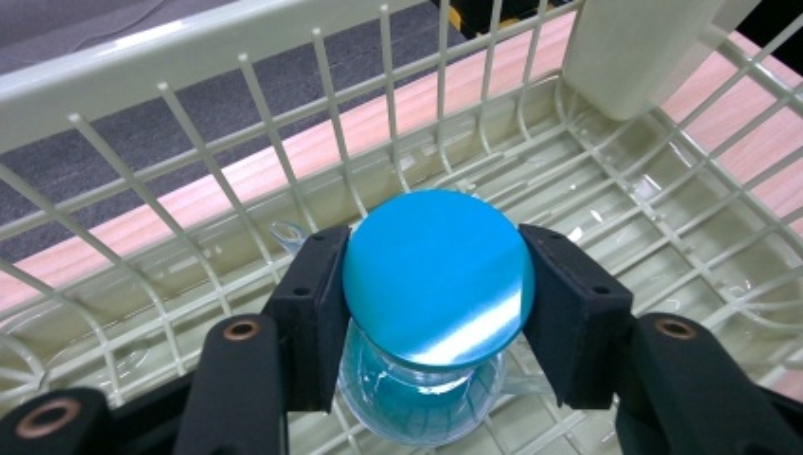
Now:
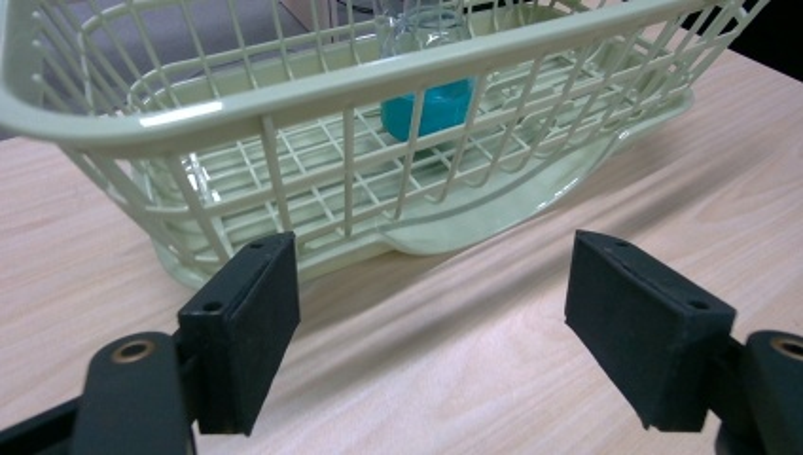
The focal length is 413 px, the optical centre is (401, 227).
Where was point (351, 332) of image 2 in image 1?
out of view
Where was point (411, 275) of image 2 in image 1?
out of view
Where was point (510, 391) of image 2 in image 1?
out of view
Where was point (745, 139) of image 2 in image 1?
out of view
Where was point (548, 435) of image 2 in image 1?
out of view
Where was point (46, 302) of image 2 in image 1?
out of view
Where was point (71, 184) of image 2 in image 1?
out of view
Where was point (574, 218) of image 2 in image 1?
out of view
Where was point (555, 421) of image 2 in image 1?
out of view
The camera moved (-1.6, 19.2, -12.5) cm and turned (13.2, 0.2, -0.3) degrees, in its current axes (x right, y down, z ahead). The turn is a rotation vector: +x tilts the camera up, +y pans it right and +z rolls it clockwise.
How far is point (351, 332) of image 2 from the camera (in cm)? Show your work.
Match in image 1: out of view, so can't triangulate
Depth by eye ≈ 23.8 cm
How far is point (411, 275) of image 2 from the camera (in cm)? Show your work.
Match in image 1: out of view, so can't triangulate
Depth by eye ≈ 26.4 cm
